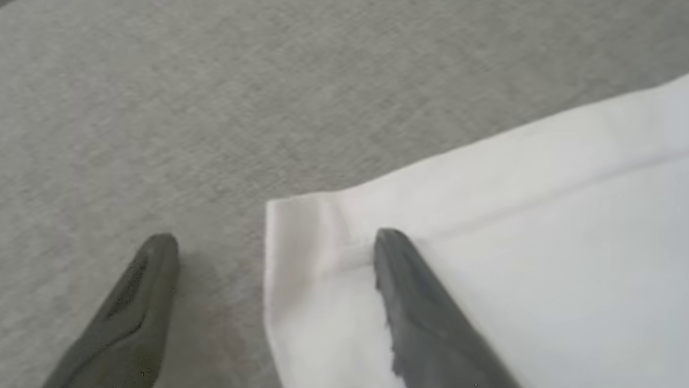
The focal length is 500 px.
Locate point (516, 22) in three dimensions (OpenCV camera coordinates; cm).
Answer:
(4.2, -4.3, 13.2)

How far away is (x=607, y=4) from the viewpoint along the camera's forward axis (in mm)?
134

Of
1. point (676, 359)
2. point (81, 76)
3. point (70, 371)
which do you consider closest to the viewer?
point (70, 371)

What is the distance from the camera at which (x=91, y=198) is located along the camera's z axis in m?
0.109

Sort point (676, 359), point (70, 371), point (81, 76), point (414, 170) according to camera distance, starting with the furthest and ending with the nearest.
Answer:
1. point (81, 76)
2. point (414, 170)
3. point (676, 359)
4. point (70, 371)

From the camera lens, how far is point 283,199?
107mm

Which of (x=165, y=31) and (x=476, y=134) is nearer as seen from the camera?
(x=476, y=134)

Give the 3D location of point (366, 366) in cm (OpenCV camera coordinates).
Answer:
(0.4, 3.1, 8.9)

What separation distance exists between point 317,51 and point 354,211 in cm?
4.7

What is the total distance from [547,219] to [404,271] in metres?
0.031

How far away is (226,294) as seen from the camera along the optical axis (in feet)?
0.319

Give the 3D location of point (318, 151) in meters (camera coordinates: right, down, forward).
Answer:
(-0.006, -0.010, 0.114)

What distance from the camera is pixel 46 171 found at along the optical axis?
4.50 inches

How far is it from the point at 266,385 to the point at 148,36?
10.3cm

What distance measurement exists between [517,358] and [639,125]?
0.058 meters

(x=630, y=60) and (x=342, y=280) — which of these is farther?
(x=630, y=60)

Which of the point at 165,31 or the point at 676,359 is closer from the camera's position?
the point at 676,359

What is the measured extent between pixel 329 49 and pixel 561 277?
7.6 cm

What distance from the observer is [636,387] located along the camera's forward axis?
8.6cm

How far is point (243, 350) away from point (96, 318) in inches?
1.09

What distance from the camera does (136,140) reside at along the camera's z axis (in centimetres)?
11.8

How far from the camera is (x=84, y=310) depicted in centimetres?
9.5

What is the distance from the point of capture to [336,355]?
0.091 m
